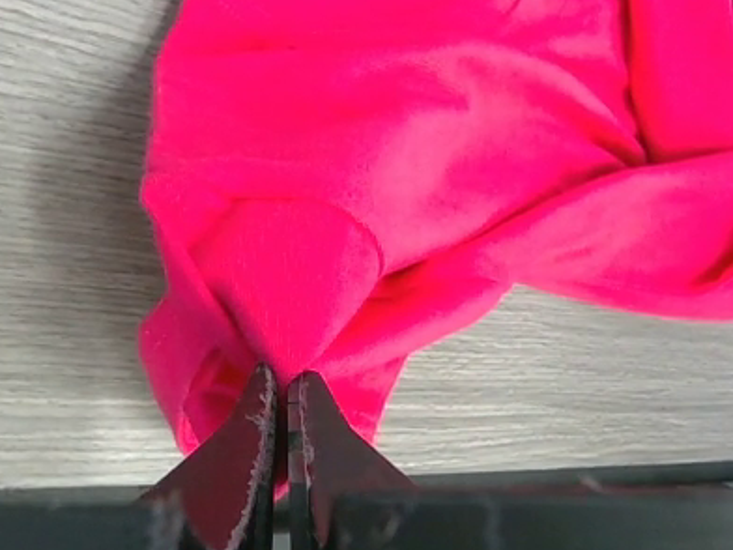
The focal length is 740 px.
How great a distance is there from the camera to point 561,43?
317mm

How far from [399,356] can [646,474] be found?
0.214 meters

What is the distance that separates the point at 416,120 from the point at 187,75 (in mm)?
78

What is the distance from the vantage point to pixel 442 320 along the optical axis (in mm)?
269

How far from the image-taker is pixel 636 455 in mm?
401

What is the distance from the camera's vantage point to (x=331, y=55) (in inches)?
9.59

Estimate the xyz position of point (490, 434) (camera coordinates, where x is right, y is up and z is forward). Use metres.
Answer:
(0.056, -0.073, 0.335)

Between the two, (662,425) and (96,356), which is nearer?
(96,356)

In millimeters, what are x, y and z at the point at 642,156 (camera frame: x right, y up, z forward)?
(124, 53, 345)

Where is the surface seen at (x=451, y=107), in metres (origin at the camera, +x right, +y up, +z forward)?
(0.030, 0.059, 0.267)

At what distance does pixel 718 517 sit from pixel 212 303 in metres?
0.128

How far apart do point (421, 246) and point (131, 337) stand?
0.346 ft

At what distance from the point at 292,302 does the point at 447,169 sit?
0.439ft

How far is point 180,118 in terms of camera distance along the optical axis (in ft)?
0.724

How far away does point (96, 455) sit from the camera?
0.763 feet

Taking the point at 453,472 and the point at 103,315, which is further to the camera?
the point at 453,472

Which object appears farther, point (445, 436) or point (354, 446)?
point (445, 436)

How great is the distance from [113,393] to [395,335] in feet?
0.320

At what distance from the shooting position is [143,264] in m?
0.235

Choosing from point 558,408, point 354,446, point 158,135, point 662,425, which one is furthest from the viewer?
point 662,425

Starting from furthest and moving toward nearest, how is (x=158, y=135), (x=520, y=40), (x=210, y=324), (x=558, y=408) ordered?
(x=558, y=408), (x=520, y=40), (x=158, y=135), (x=210, y=324)

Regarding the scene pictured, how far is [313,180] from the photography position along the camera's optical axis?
9.00 inches

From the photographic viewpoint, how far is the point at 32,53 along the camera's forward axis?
0.208 m
